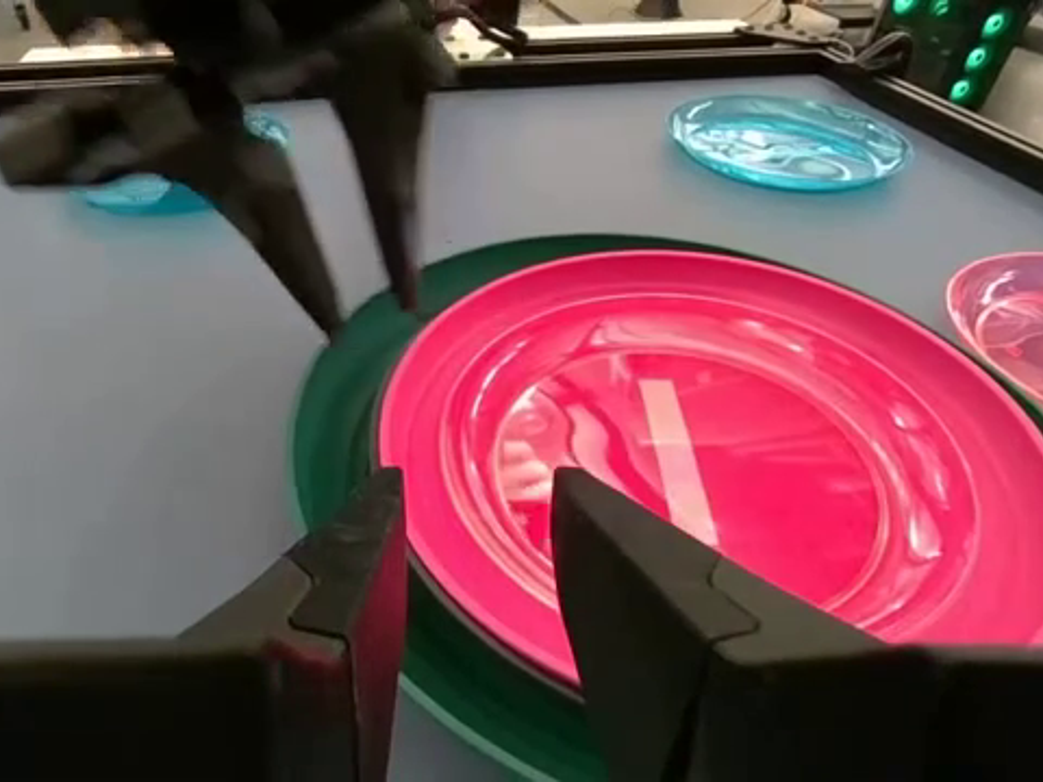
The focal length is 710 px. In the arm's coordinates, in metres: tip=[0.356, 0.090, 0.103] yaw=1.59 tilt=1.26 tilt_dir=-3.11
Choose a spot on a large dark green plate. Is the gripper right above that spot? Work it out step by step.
Large dark green plate: at (507, 713)
Where the gripper would land: (482, 738)
Error right in the picture ~ 0.006 m
Error up in the picture ~ 0.007 m
Picture right, in the arm's axes = (cos(yaw), sin(yaw)) = (cos(1.59), sin(1.59)) = (-0.019, 1.000)
Picture up, in the arm's axes = (-sin(yaw), cos(yaw)) = (-1.000, -0.019)
Move = error right * picture right + error up * picture up = 0.006 * (-0.019, 1.000) + 0.007 * (-1.000, -0.019) = (-0.007, 0.006) m
Goal = tip + move = (0.356, 0.090) + (-0.007, 0.006) = (0.349, 0.096) m
Distance to move = sqrt((-0.007)**2 + 0.006**2) = 0.009 m
Lined up (within 0.02 m)? 0.009 < 0.02, so yes
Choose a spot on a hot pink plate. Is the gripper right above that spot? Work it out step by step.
Hot pink plate: at (705, 376)
Where the gripper would land: (482, 738)
Error right in the picture ~ 0.090 m
Error up in the picture ~ 0.132 m
Picture right, in the arm's axes = (cos(yaw), sin(yaw)) = (cos(1.59), sin(1.59)) = (-0.019, 1.000)
Picture up, in the arm's axes = (-sin(yaw), cos(yaw)) = (-1.000, -0.019)
Move = error right * picture right + error up * picture up = 0.090 * (-0.019, 1.000) + 0.132 * (-1.000, -0.019) = (-0.134, 0.087) m
Goal = tip + move = (0.356, 0.090) + (-0.134, 0.087) = (0.222, 0.177) m
Distance to move = sqrt((-0.134)**2 + 0.087**2) = 0.160 m
Lined up (within 0.02 m)? 0.160 >= 0.02, so no
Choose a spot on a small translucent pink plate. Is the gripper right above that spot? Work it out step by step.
Small translucent pink plate: at (1028, 296)
Where the gripper would land: (482, 738)
Error right in the picture ~ 0.276 m
Error up in the picture ~ 0.219 m
Picture right, in the arm's axes = (cos(yaw), sin(yaw)) = (cos(1.59), sin(1.59)) = (-0.019, 1.000)
Picture up, in the arm's axes = (-sin(yaw), cos(yaw)) = (-1.000, -0.019)
Move = error right * picture right + error up * picture up = 0.276 * (-0.019, 1.000) + 0.219 * (-1.000, -0.019) = (-0.224, 0.272) m
Goal = tip + move = (0.356, 0.090) + (-0.224, 0.272) = (0.132, 0.362) m
Distance to move = sqrt((-0.224)**2 + 0.272**2) = 0.352 m
Lined up (within 0.02 m)? 0.352 >= 0.02, so no
